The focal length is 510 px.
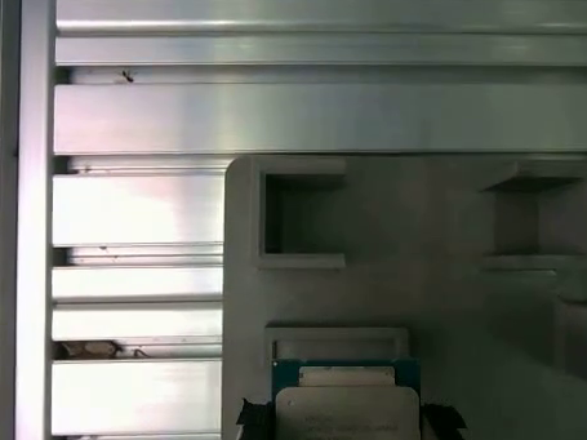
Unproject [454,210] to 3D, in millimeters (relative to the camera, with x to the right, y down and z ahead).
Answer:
(69, -4, 216)

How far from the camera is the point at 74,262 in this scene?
0.226 metres

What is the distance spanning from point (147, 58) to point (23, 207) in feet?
0.275

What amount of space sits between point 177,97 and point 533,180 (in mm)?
151

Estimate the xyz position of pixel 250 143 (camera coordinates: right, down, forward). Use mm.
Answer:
(-18, -33, 225)

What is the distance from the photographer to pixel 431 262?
214 millimetres

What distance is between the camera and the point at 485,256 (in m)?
0.212

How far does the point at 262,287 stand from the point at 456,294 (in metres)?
0.082

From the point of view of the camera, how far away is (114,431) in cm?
21.7

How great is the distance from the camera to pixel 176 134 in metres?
0.226

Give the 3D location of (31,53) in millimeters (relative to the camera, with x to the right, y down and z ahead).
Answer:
(-115, -73, 230)

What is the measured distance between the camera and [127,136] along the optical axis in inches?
8.91

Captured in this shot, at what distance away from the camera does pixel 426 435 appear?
140 millimetres

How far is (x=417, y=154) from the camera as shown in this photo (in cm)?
22.5

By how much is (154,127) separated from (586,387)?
21.8 cm

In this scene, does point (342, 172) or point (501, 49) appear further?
point (501, 49)

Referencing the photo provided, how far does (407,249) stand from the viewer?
0.705 feet

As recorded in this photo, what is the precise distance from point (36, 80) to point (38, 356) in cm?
12.0

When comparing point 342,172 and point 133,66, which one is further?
point 133,66

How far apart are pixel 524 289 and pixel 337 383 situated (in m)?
0.108

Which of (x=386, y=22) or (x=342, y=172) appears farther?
(x=386, y=22)
